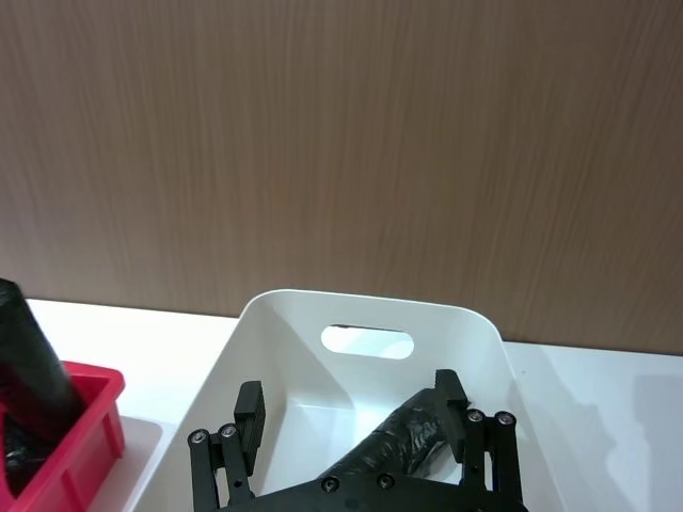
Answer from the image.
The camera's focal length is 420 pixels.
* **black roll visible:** Y
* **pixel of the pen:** not in the image
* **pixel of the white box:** <363, 306>
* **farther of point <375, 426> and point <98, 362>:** point <98, 362>
